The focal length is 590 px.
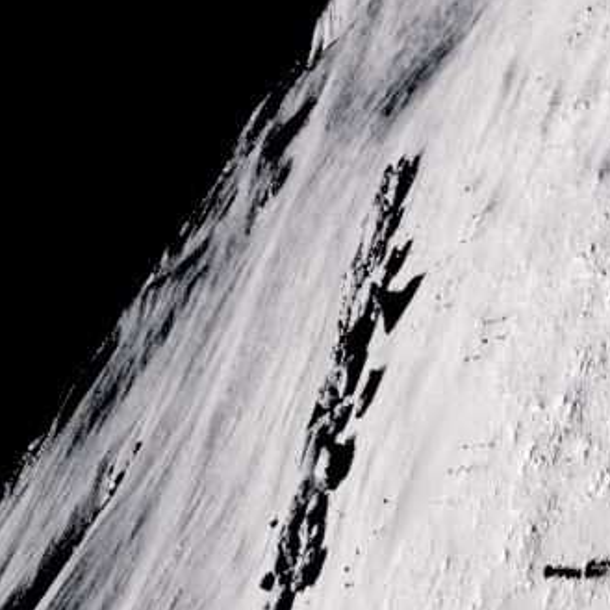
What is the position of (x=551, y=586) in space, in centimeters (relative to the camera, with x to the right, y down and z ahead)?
(100, 114, 226)

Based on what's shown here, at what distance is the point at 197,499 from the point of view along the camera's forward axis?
3599 centimetres

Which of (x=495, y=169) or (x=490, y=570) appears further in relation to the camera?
(x=495, y=169)

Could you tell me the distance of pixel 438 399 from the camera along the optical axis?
5.11 meters

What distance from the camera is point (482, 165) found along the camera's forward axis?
806 cm

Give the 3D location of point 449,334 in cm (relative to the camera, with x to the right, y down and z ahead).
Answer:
(142, 31, 575)

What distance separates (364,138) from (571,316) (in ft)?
161

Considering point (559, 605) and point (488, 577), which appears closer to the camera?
point (559, 605)

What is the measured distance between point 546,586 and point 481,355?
7.77ft

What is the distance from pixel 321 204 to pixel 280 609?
41598mm

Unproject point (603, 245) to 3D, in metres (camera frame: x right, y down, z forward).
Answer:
(1.65, -0.31, 3.28)

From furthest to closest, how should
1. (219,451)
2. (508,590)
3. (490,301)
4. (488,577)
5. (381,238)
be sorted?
(219,451)
(381,238)
(490,301)
(488,577)
(508,590)

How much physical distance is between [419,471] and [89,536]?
3189 inches

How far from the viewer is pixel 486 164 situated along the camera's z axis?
309 inches

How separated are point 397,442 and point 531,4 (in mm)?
8615

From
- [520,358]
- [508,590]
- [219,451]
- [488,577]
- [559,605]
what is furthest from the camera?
[219,451]

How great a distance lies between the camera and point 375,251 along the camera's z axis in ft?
53.4

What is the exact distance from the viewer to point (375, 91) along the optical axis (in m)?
77.9

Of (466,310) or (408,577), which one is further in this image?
(466,310)

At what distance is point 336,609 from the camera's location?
5.70m

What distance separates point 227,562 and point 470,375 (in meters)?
22.2

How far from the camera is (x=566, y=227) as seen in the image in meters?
3.97

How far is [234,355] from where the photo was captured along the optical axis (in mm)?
54386
